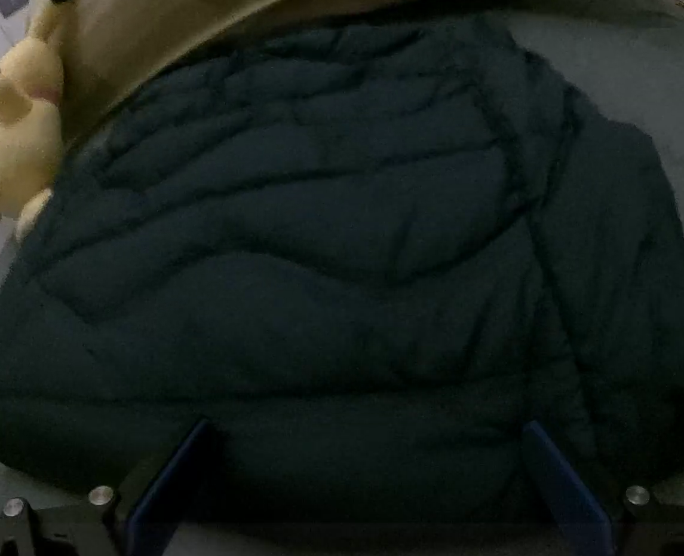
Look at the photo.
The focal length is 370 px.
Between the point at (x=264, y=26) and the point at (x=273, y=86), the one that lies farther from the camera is the point at (x=264, y=26).
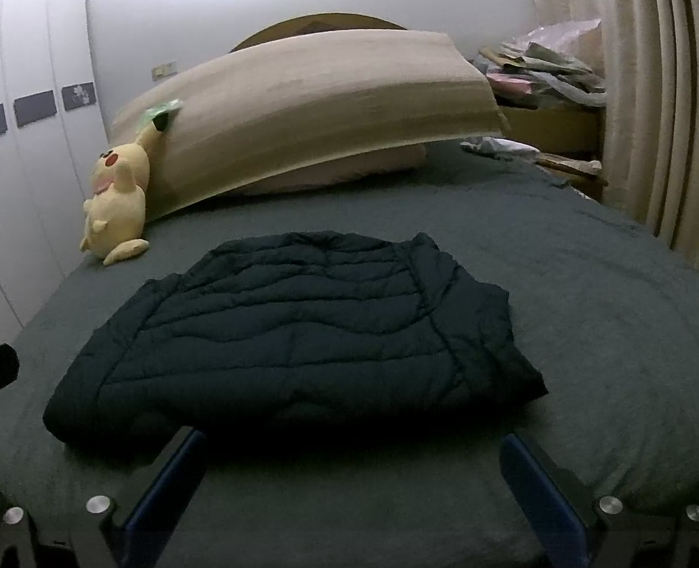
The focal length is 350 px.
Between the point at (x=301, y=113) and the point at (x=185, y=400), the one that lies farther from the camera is the point at (x=301, y=113).
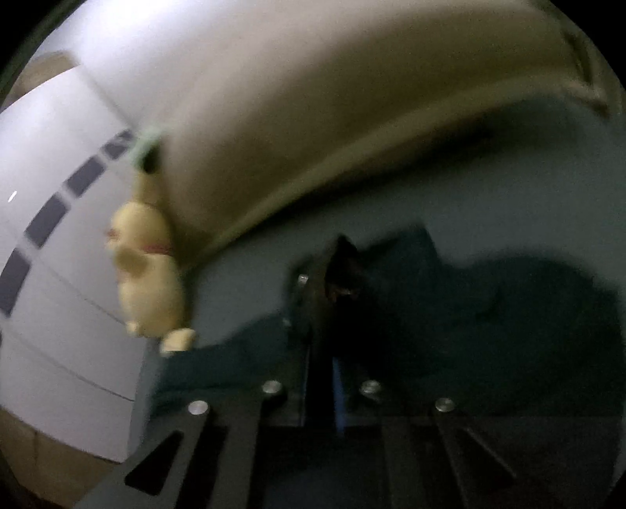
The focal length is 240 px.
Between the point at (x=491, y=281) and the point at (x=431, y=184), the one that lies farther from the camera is the point at (x=431, y=184).
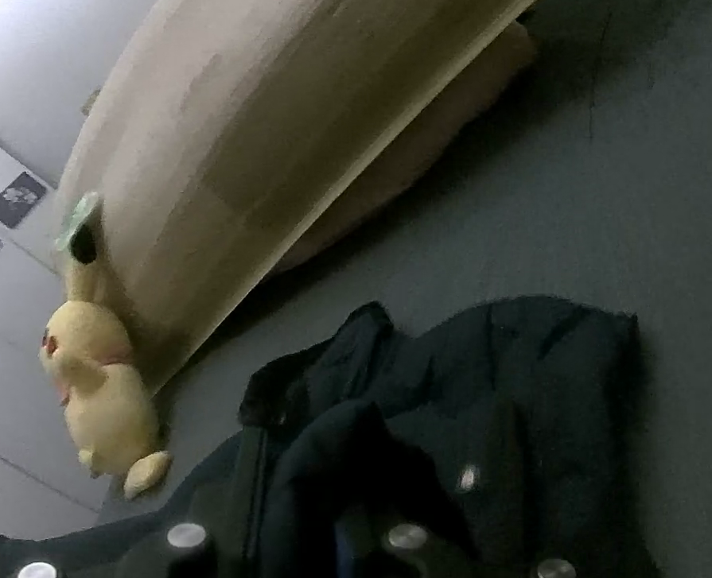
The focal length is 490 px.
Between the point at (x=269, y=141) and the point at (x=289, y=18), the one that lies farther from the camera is the point at (x=269, y=141).
